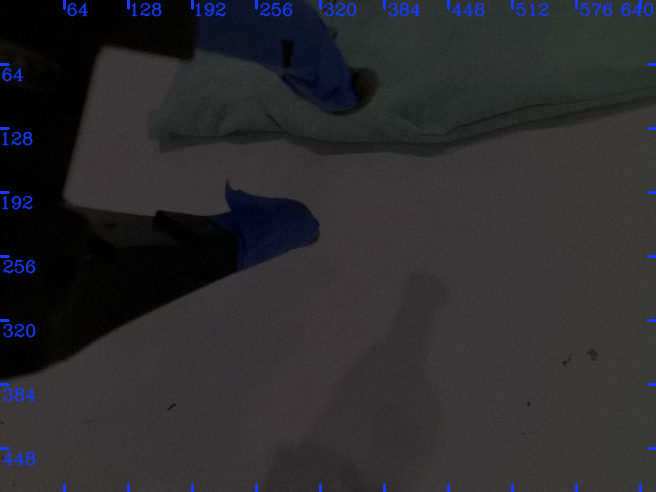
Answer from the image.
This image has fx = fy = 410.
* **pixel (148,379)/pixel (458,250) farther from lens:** Pixel (148,379)
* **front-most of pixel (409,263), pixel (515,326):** Pixel (515,326)
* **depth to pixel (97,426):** 0.202 metres
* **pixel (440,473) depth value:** 0.117 metres
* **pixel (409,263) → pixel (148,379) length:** 0.141 metres
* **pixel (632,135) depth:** 0.128 metres
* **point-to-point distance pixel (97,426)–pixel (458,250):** 0.195 metres
